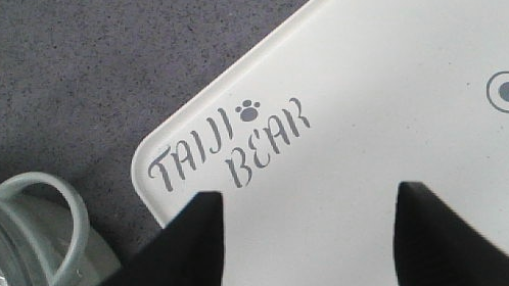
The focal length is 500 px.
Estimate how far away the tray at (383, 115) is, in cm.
40.1
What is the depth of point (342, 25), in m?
0.438
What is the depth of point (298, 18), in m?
0.443
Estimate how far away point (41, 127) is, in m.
0.452
